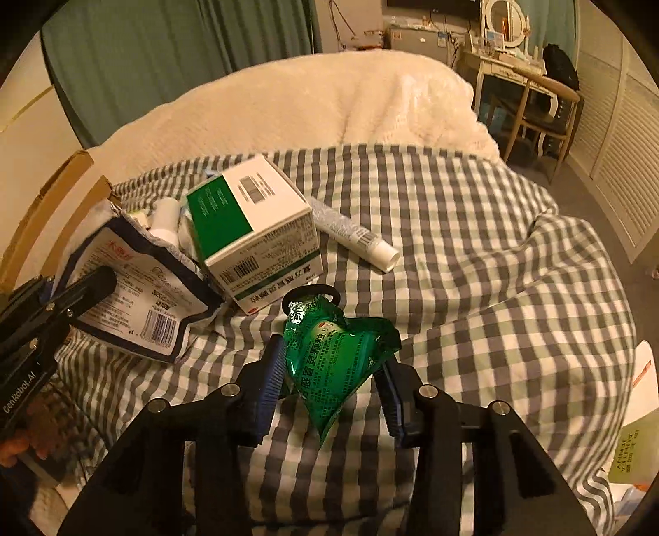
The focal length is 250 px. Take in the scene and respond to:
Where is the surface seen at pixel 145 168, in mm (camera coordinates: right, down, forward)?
(-315, -181, 321)

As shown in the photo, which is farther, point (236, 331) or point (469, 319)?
point (236, 331)

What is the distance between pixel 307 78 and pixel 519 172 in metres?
1.491

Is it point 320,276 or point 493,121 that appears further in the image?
point 493,121

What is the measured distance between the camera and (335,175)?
0.225 meters

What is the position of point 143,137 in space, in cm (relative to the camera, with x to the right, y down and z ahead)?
(-38.6, -28.4, 36.2)

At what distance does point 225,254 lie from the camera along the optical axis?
13.2 cm

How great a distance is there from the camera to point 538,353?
3.83 inches

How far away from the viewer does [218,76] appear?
141.8 centimetres

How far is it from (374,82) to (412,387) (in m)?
0.418

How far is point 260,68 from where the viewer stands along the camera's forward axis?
381 millimetres

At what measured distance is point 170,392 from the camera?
14.1 cm

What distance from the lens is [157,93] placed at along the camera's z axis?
92.0 centimetres

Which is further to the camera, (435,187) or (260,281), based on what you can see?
(435,187)

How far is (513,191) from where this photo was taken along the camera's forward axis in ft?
0.631

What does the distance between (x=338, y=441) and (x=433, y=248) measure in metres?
0.143

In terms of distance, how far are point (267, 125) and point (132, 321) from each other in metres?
0.291
